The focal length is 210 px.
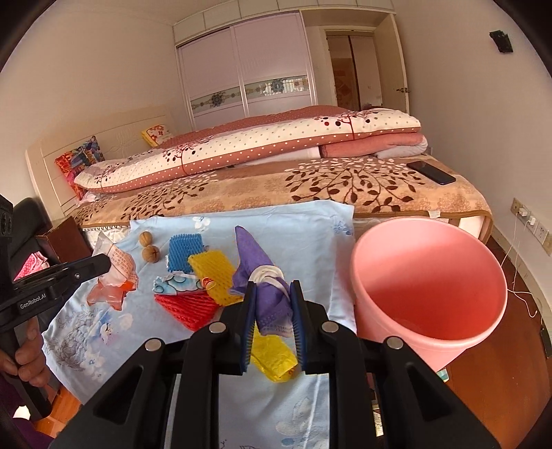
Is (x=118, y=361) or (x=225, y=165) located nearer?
(x=118, y=361)

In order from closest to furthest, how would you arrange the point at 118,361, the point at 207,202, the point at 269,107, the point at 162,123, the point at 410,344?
1. the point at 410,344
2. the point at 118,361
3. the point at 207,202
4. the point at 162,123
5. the point at 269,107

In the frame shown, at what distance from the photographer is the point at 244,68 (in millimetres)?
2041

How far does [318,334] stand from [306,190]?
432mm

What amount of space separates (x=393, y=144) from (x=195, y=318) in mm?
700

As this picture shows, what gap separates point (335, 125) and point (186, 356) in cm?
65.6

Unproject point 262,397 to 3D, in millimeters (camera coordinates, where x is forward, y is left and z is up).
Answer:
(148, 11, -144)

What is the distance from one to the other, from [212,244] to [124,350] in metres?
0.240

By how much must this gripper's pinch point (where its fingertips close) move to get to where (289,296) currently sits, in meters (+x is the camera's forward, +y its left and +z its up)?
(-0.013, -0.007, 0.002)

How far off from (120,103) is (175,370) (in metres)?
2.248

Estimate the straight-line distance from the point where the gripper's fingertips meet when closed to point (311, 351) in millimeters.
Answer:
62

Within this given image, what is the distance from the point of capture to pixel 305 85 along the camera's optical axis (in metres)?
2.051

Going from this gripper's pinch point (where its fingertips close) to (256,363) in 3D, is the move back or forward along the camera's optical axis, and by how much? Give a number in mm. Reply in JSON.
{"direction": "forward", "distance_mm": 35}

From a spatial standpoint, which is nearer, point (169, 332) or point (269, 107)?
point (169, 332)

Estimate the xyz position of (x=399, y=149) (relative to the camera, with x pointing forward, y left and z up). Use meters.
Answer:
(0.570, -0.411, 0.278)

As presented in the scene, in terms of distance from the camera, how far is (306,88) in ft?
6.793

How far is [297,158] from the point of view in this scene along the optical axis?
66.0 cm

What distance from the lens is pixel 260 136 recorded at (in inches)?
24.77

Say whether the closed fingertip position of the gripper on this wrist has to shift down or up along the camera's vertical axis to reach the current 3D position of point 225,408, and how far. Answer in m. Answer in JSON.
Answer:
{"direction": "down", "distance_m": 0.120}

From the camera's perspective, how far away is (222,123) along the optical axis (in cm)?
251.5

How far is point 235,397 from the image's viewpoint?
5.93 inches

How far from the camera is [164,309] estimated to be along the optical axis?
256mm

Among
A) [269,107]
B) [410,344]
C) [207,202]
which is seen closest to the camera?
[410,344]

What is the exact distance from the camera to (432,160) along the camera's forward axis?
528 mm

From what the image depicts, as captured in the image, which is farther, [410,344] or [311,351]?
[410,344]

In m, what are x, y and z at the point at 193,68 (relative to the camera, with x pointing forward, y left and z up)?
(2.090, 1.111, 2.278)

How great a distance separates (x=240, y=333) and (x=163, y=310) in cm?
23.5
